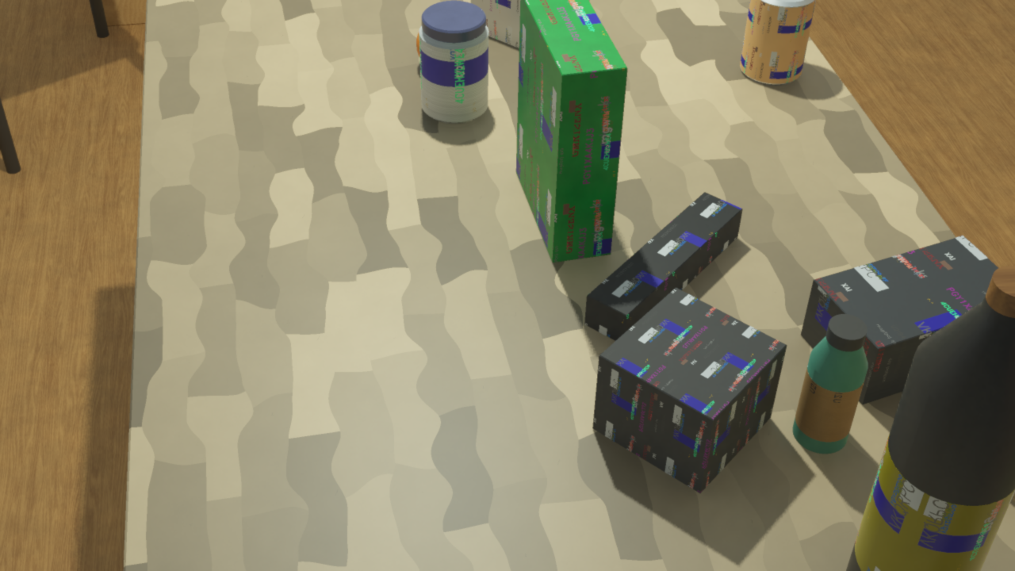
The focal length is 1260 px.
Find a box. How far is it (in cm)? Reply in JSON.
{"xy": [687, 388], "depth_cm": 99.8}
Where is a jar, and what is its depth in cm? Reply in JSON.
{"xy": [453, 62], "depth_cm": 137.0}
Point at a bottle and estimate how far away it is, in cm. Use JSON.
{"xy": [832, 386], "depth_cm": 101.4}
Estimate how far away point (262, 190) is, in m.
1.329
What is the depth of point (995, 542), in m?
0.999
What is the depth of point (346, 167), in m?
1.363
